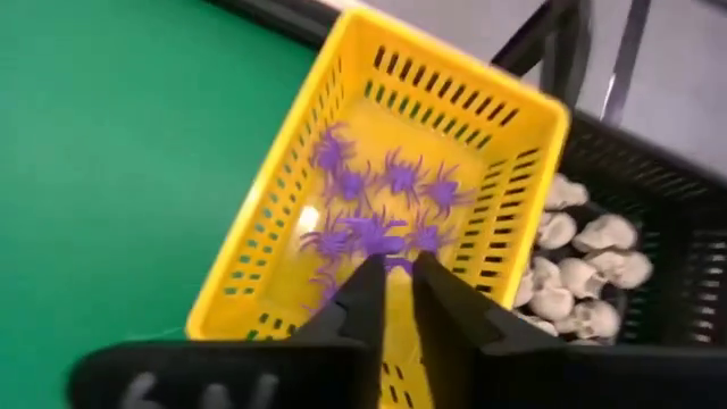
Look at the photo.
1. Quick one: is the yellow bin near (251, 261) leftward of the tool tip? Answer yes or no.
Yes
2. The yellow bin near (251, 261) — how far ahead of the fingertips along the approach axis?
Approximately 1.7 inches
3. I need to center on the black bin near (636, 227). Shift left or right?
Right
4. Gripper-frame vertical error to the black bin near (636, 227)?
Down 1.2 inches
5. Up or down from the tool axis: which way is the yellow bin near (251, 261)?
Down
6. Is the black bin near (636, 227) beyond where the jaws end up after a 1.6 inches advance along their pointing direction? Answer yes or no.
Yes
